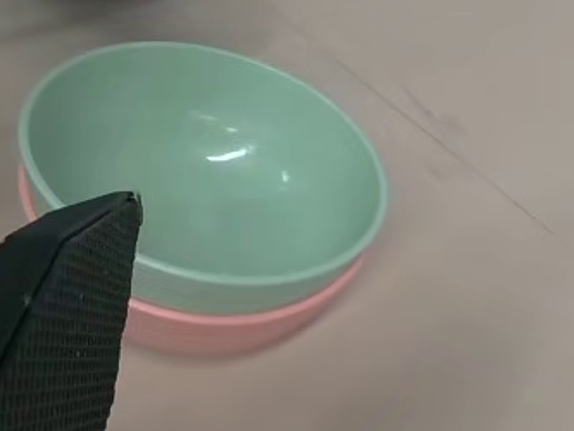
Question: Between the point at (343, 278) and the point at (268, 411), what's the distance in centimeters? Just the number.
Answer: 5.8

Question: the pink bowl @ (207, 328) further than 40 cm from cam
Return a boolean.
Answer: false

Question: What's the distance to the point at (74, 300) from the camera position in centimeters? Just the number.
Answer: 7.8

